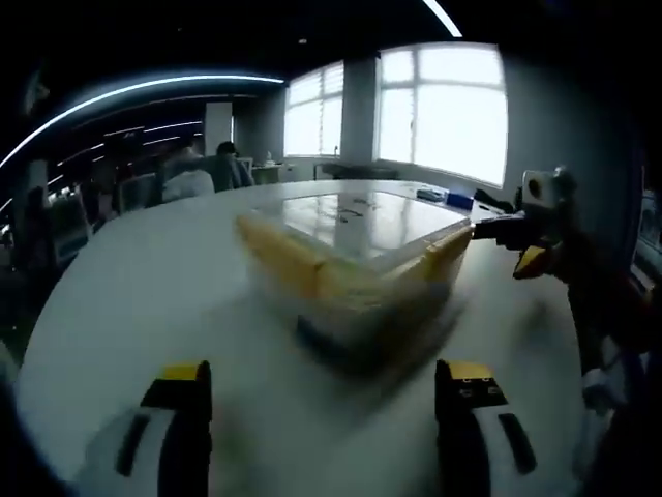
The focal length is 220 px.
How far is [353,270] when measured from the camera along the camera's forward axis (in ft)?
0.330

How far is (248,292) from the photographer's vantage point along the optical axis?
22.6cm

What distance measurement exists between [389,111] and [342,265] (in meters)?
2.893

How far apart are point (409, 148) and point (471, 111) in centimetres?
90.4

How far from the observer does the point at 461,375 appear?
78 mm

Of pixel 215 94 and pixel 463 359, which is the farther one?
pixel 215 94

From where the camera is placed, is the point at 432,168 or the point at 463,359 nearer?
the point at 463,359

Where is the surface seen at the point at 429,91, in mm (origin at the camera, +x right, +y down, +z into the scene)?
(1132, -1929, 1661)

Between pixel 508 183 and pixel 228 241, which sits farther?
pixel 508 183

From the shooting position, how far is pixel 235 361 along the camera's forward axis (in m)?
0.144

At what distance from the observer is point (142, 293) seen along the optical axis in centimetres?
20.1

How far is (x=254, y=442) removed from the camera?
0.091m

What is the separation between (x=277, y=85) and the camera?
3.349m

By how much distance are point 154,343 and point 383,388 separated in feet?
0.640

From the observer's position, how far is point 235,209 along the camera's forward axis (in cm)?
56.9

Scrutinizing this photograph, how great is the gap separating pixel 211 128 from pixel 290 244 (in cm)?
605.2

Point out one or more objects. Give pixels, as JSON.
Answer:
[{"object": "white table", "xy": [134, 301]}, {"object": "clear lidded storage box", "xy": [352, 259]}]

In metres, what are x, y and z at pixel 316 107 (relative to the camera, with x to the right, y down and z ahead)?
(-0.200, -2.612, 2.935)
